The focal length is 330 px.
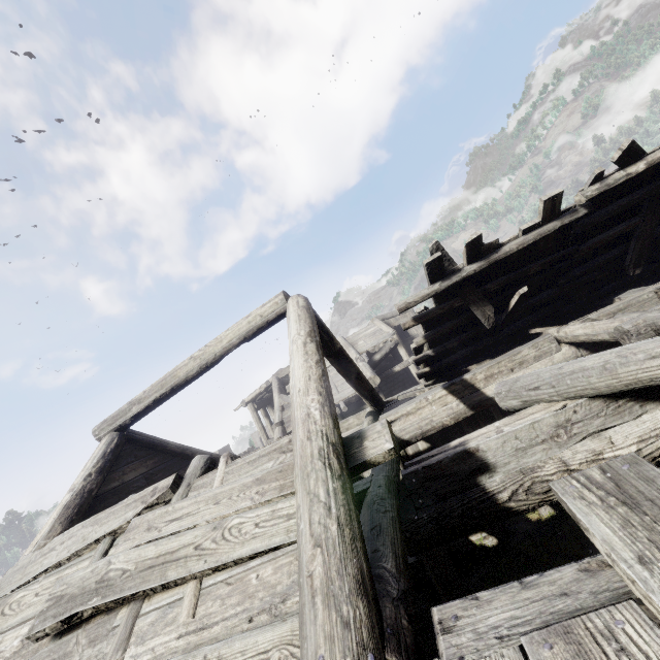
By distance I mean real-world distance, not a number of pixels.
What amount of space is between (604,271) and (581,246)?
1.52m

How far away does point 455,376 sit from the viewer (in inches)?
345

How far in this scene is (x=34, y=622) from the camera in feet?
9.32

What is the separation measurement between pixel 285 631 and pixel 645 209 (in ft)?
30.9

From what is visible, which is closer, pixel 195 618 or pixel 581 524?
pixel 581 524

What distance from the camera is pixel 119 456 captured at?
261 inches

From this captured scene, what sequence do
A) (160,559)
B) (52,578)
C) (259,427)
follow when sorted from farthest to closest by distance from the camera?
(259,427)
(52,578)
(160,559)

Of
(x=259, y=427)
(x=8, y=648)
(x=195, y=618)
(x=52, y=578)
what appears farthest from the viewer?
(x=259, y=427)

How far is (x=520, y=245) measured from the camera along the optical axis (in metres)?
6.46

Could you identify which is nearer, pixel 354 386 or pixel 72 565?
pixel 72 565

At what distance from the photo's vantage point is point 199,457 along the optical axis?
13.9ft

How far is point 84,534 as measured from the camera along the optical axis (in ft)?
12.5

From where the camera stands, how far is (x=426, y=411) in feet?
25.1

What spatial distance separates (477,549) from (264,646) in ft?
33.8

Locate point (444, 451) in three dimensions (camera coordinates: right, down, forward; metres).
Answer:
(1.38, 1.46, 3.96)

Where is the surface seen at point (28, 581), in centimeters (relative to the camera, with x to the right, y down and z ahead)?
(-342, 284, 374)

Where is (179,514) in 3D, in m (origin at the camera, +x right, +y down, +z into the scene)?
(-1.50, 1.84, 3.29)

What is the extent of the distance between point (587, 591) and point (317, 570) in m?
1.33

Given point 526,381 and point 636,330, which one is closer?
point 526,381

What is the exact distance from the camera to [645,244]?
289 inches

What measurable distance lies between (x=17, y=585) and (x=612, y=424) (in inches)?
269

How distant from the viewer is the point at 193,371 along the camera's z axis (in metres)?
6.43

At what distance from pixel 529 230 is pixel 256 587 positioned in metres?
7.11
